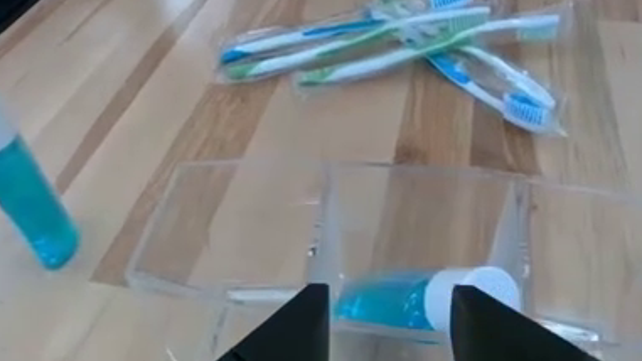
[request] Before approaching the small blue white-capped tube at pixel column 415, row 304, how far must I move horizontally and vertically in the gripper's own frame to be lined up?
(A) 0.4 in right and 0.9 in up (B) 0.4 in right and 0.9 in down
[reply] B
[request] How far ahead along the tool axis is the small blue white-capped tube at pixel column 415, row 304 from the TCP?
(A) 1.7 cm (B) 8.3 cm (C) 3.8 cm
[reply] C
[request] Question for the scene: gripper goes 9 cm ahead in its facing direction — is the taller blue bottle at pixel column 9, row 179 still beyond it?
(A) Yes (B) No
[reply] A
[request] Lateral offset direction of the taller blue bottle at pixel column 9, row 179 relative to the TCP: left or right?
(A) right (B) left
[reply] B
